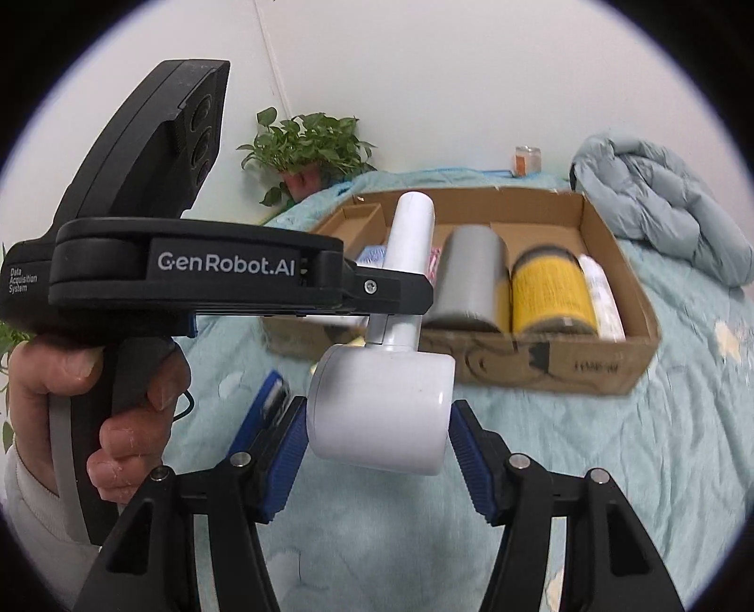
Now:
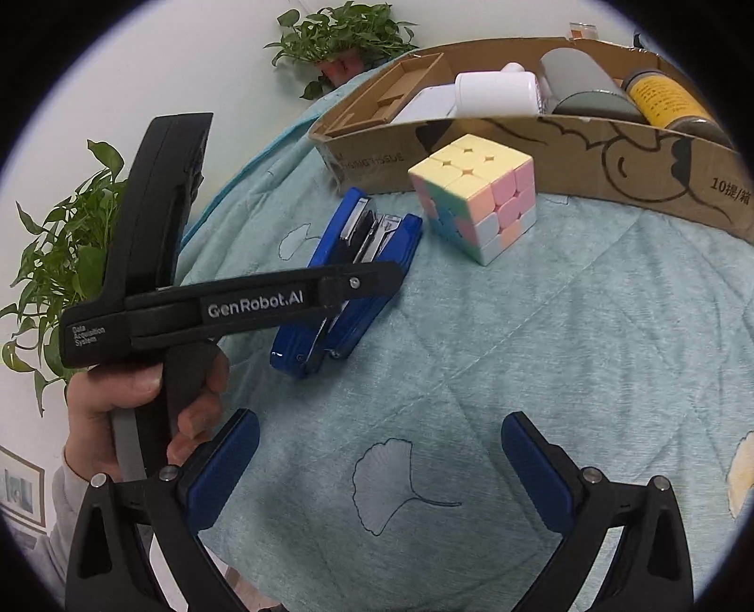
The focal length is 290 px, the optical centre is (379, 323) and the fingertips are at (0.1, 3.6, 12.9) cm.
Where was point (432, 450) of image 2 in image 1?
[312, 558]
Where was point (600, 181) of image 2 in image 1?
[465, 373]
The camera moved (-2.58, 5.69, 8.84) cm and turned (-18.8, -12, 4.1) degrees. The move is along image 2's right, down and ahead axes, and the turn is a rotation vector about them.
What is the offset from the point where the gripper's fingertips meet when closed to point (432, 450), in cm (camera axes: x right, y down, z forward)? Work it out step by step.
Match in image 1: (312, 558)
Lens distortion: too large to triangulate
Depth ≈ 13.0 cm
Right of the camera ≈ 2.6 cm
Down from the camera ≈ 6.2 cm
Offset = (right, down, depth) - fingertips = (2.6, 6.2, 13.0) - (0.1, 3.6, 12.9) = (2.5, 2.6, 0.1) cm
Between the fingers? no
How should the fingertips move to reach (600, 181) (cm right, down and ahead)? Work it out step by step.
Match in image 1: (465, 373)
Lens distortion: too large to triangulate
Depth ≈ 13.8 cm
Right of the camera ≈ 15.3 cm
Down from the camera ≈ -9.8 cm
Offset = (right, down, depth) - fingertips = (15.3, -9.8, 13.8) - (0.1, 3.6, 12.9) = (15.2, -13.4, 0.9) cm
Between the fingers? no
